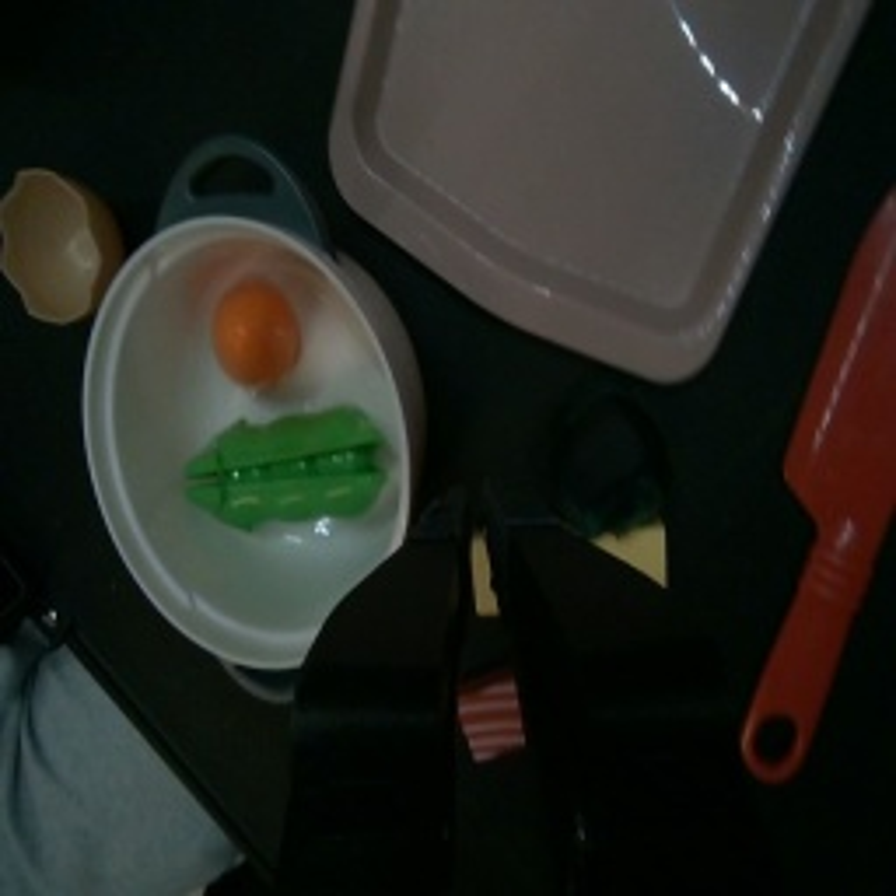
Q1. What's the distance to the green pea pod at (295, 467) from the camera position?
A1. 21.4 centimeters

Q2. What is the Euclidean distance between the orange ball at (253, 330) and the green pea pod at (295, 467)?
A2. 4.3 centimeters

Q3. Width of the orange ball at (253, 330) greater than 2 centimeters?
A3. yes

